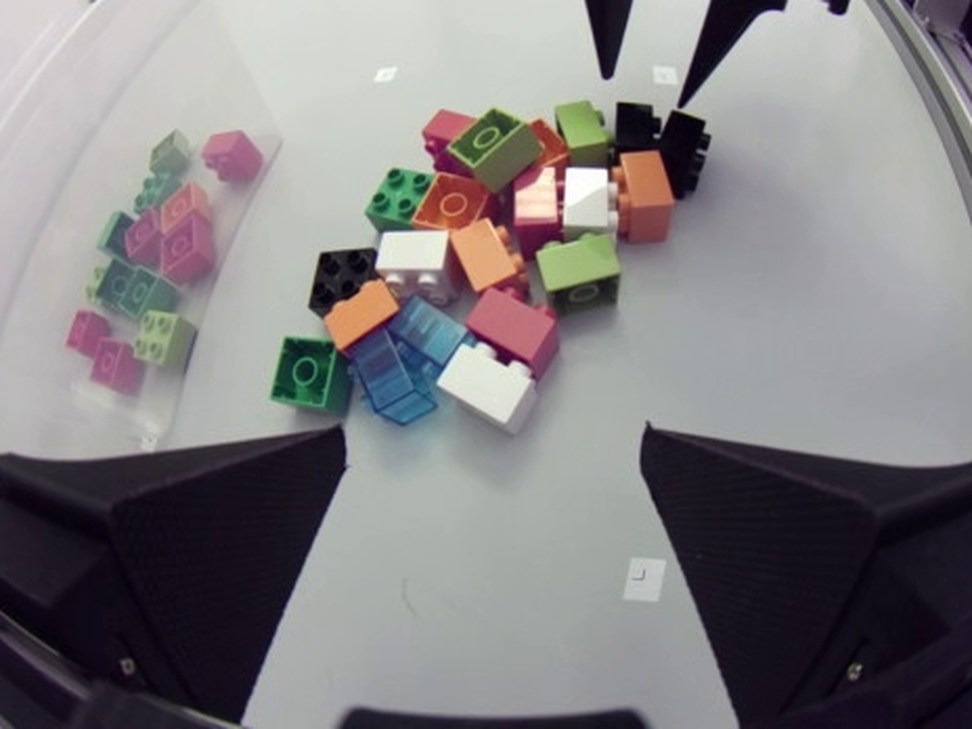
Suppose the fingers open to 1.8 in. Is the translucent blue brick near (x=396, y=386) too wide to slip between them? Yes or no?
No.
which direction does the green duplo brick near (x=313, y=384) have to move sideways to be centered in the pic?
Right.
